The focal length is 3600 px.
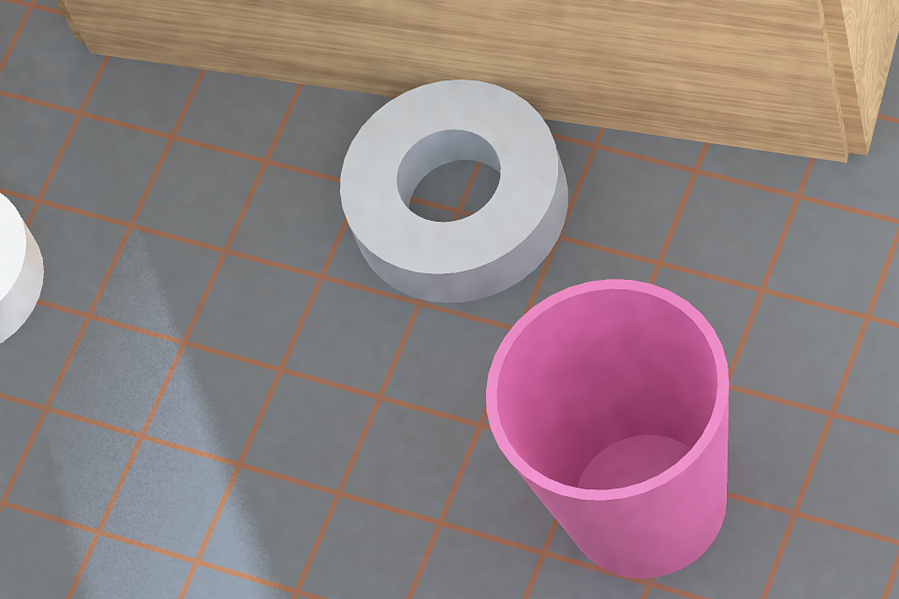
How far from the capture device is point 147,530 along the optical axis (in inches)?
42.14

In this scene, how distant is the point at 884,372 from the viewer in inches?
41.29

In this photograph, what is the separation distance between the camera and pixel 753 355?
1059 millimetres

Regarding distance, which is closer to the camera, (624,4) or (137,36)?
(624,4)

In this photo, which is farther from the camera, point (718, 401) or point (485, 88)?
point (485, 88)

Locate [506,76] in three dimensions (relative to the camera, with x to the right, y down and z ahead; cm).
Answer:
(1.7, -6.8, 109.2)

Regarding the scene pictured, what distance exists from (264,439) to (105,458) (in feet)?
0.161

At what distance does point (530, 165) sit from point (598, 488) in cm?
10.4

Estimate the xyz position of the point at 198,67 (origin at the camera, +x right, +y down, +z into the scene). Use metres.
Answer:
(-0.080, -0.073, 1.142)

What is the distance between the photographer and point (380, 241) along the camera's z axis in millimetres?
1079

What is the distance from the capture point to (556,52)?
1.070 meters

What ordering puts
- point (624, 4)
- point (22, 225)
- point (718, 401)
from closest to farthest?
point (718, 401)
point (624, 4)
point (22, 225)

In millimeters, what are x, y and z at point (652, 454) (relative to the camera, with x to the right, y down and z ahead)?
(59, 45, 1046)

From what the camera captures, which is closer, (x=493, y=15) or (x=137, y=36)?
(x=493, y=15)

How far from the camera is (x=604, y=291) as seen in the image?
991 mm

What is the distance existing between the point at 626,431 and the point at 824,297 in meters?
0.073

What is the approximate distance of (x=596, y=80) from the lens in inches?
42.46

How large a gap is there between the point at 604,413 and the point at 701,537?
0.047m

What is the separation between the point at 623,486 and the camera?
3.423 ft

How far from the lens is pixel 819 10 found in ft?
3.311

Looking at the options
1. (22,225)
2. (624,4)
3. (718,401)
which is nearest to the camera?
(718,401)

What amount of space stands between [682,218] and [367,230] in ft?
0.311

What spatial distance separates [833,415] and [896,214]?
0.223ft
